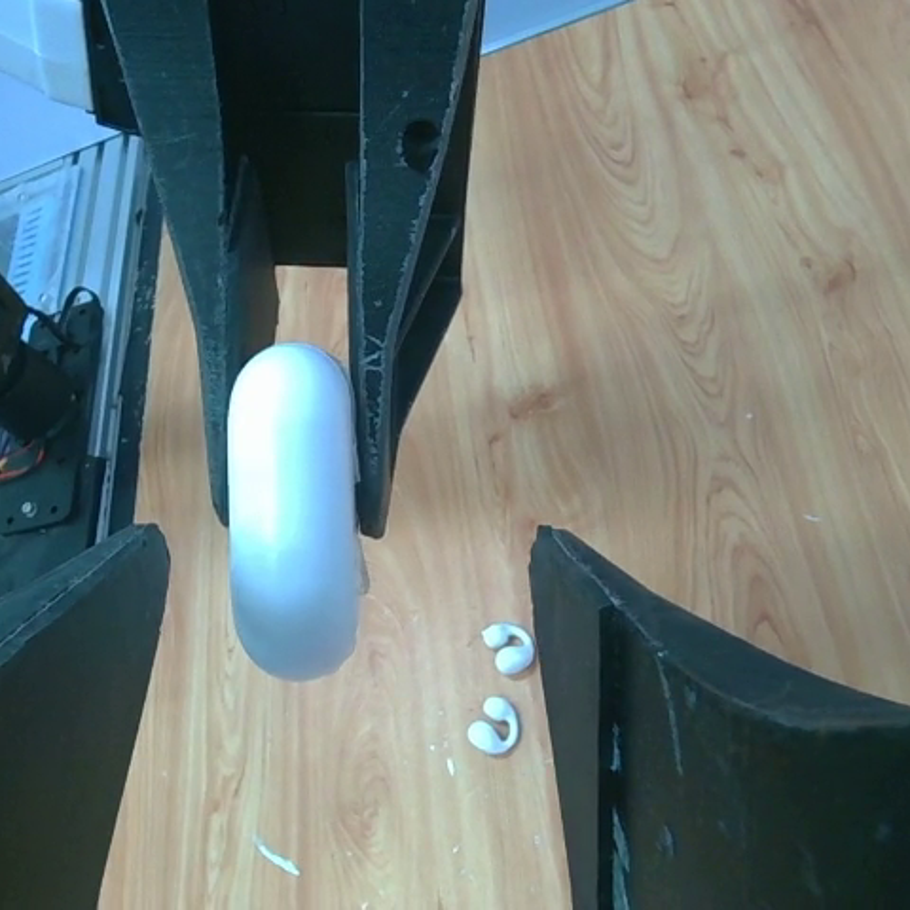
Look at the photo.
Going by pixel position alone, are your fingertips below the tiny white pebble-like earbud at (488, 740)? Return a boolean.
false
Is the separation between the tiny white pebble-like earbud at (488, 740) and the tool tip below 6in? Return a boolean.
false
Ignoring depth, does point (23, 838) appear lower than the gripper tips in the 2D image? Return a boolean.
true
